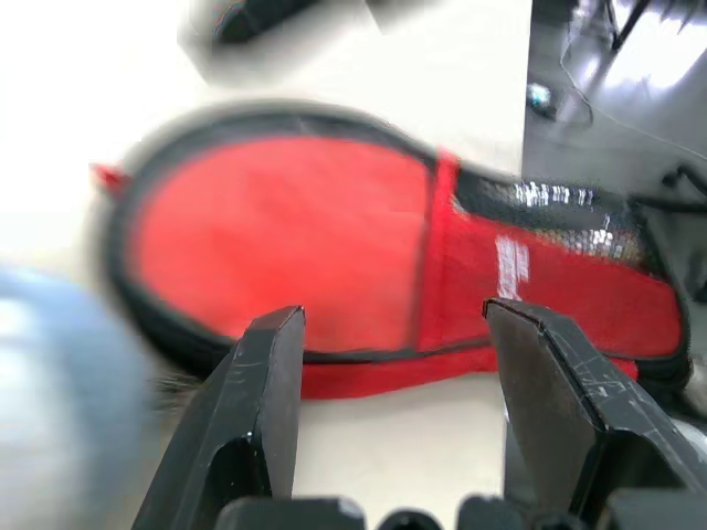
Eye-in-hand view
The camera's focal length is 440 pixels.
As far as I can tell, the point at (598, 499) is 6.3 cm from the camera.
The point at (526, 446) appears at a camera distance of 8.1 cm.
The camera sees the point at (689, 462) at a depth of 5.6 cm.
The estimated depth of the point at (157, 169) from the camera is 21.2 cm.
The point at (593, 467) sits 6.1 cm from the camera.
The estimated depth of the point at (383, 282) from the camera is 19.4 cm.
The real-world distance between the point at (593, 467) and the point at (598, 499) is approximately 0.6 cm.
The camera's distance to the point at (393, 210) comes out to 21.9 cm.
